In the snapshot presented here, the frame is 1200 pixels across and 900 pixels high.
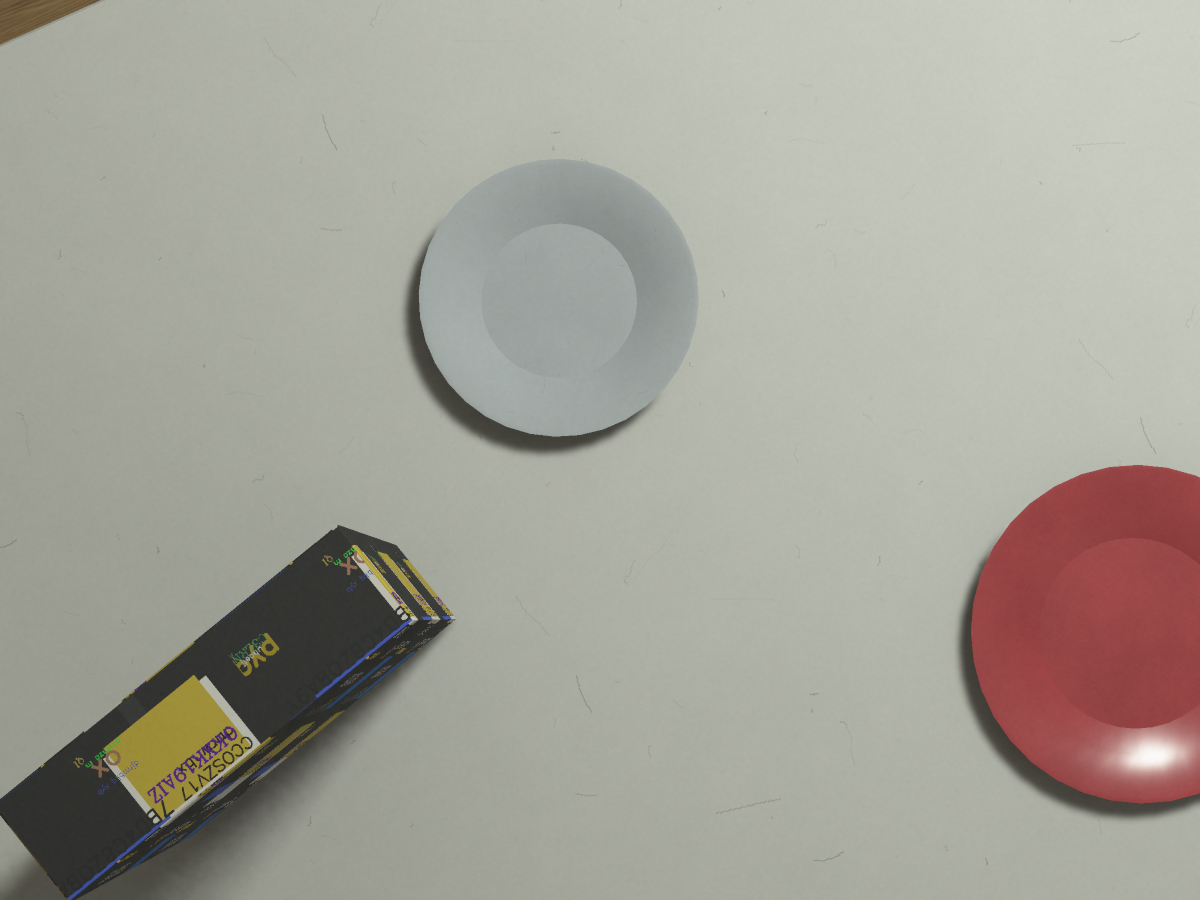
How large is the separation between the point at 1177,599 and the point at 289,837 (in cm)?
53.0

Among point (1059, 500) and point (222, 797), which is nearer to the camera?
point (222, 797)

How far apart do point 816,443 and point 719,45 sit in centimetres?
24.2

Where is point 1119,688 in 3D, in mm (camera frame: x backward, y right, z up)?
(-1262, 299, -137)

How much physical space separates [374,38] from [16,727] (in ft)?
1.483

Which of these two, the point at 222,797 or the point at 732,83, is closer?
the point at 222,797

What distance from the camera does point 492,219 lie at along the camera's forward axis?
4.181 ft

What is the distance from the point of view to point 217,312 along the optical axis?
1281 millimetres

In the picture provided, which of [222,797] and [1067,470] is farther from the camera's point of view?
[1067,470]

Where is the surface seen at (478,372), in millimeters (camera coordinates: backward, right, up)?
(-1266, -70, 45)

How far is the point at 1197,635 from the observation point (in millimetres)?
1264

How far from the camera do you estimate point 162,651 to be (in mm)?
1267

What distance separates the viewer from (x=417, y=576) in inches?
48.46

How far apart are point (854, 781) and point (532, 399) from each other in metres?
0.288

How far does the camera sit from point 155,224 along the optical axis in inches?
50.60

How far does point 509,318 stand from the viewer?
1.277 m

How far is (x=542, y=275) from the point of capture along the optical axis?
1279 mm
